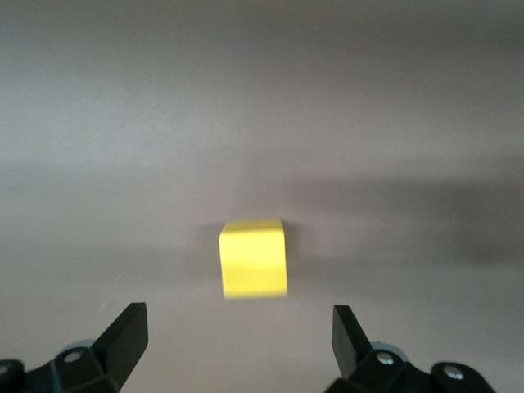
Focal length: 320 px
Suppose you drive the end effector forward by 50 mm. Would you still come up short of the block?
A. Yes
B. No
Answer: A
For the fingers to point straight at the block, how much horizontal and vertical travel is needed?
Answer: 4 mm to the right and 7 mm up
